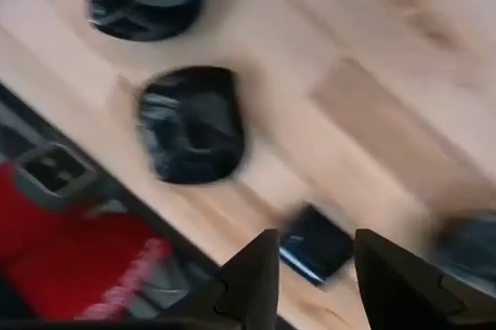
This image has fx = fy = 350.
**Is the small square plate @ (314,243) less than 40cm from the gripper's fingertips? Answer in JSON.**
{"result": true}

